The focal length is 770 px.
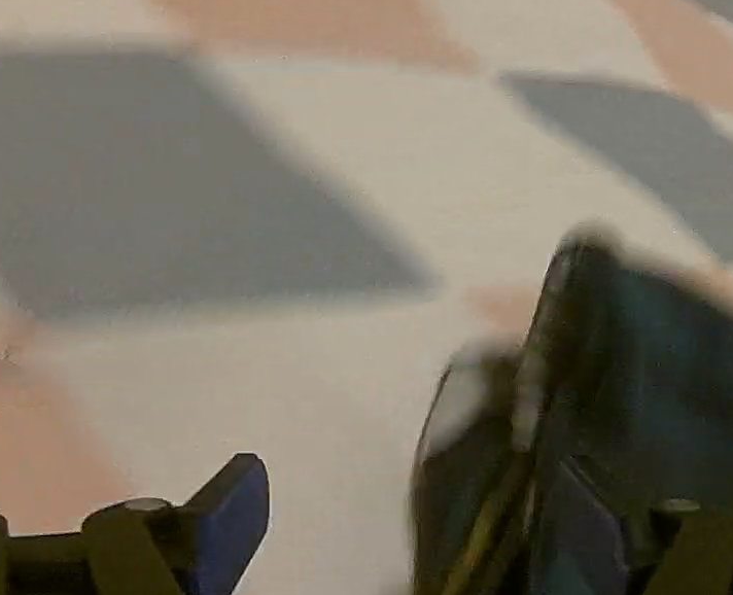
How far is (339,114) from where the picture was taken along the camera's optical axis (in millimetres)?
289

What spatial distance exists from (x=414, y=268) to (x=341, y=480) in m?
0.08

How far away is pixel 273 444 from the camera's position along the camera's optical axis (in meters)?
0.22

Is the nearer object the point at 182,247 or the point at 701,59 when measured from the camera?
the point at 182,247

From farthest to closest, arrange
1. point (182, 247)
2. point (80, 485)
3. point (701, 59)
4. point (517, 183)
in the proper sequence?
point (701, 59) > point (517, 183) > point (182, 247) > point (80, 485)

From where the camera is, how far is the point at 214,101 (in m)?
0.27

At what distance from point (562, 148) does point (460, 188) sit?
6.5 cm

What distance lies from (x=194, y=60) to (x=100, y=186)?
7.0 centimetres

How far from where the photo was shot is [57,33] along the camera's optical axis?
257 mm

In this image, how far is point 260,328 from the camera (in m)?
0.23

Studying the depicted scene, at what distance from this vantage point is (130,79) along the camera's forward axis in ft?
0.85

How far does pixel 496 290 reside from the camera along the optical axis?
270 millimetres

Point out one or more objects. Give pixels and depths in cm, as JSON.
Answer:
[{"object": "checkered bed", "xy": [143, 164], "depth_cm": 24.6}]

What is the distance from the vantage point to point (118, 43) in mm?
266

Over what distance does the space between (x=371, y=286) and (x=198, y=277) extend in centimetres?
5.7

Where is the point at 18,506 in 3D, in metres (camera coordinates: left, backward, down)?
(0.091, -0.181, 0.054)

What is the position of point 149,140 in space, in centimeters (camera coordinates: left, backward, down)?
(7.4, -25.1, -5.3)

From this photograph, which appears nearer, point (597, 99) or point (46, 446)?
point (46, 446)
